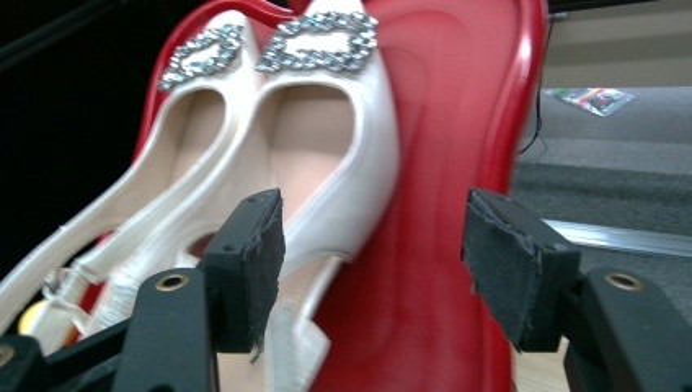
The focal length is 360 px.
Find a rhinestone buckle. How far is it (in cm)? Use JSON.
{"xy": [356, 23], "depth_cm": 16.7}
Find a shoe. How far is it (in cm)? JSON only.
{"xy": [209, 82], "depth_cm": 19.1}
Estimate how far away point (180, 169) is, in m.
0.214
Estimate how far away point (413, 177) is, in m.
0.182
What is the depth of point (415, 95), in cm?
19.0
